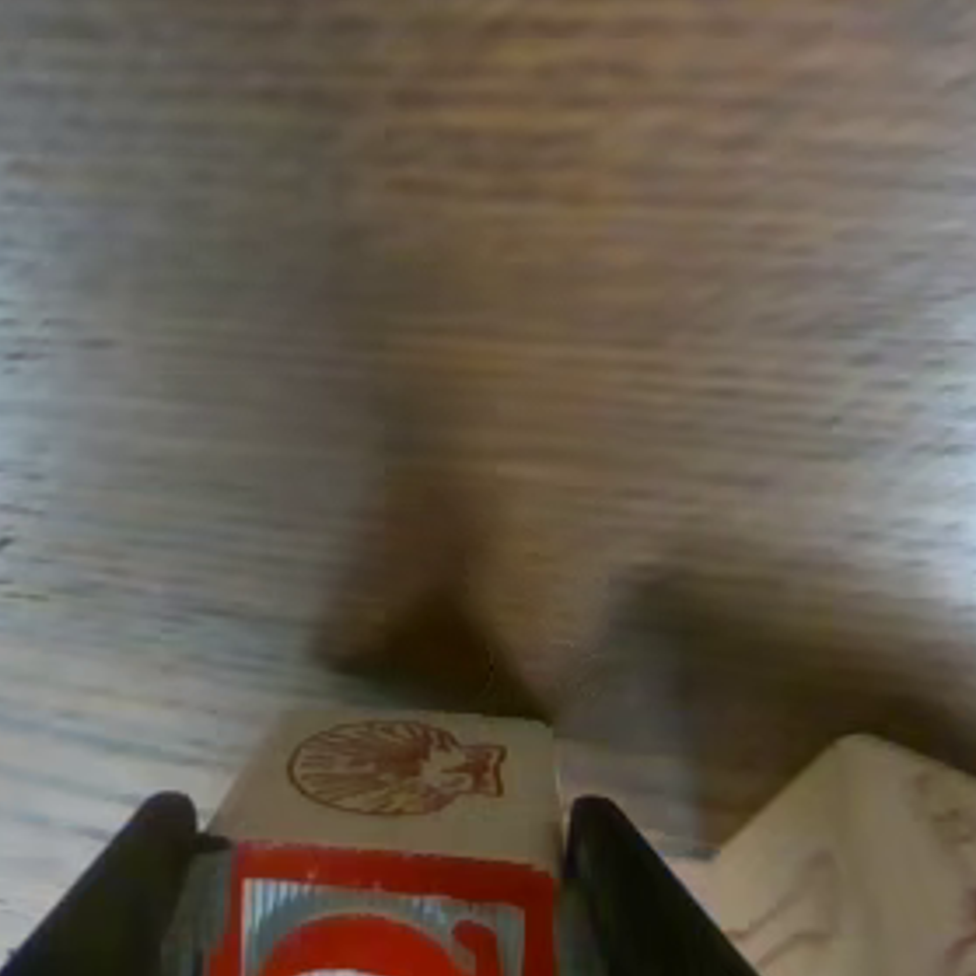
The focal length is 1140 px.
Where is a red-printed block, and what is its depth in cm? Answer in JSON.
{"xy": [379, 967], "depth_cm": 8.3}
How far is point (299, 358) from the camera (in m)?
0.099
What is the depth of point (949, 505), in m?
0.092
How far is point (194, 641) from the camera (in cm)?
12.5
